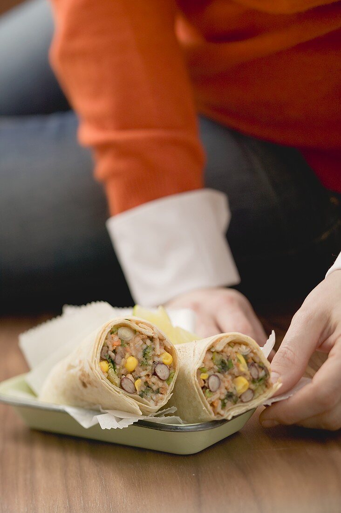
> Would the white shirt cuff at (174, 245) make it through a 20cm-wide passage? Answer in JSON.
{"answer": true}
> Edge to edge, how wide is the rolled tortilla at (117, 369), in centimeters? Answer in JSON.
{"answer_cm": 5.6}
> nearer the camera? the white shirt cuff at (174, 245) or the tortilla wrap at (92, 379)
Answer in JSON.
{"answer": "tortilla wrap"}
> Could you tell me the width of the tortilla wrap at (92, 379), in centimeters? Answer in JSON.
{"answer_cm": 5.0}
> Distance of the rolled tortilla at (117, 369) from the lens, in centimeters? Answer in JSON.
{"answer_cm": 51.2}
